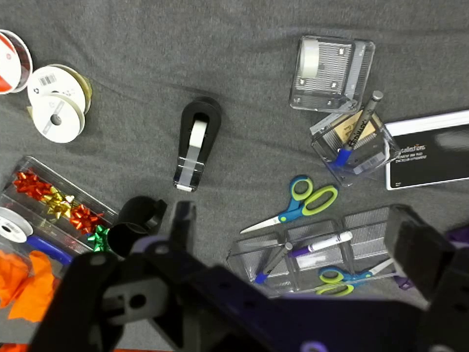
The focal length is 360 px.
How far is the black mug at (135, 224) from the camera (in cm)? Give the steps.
Real size ~ 6.9 cm
Edge pixels: (118, 214), (151, 234)
Size in pixels = sqrt((151 - 118)**2 + (234 - 214)**2) = 39 px
Depth = focal length * real size / size in pixels = 360 * 6.9 / 39 = 63.7 cm
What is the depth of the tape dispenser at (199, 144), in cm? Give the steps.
Real size ~ 5.5 cm
Edge pixels: (179, 142), (212, 146)
Size in pixels = sqrt((212 - 179)**2 + (146 - 142)**2) = 33 px
Depth = focal length * real size / size in pixels = 360 * 5.5 / 33 = 60.0 cm
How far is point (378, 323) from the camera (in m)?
0.087
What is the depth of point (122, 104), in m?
0.630
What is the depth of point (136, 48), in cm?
58.3
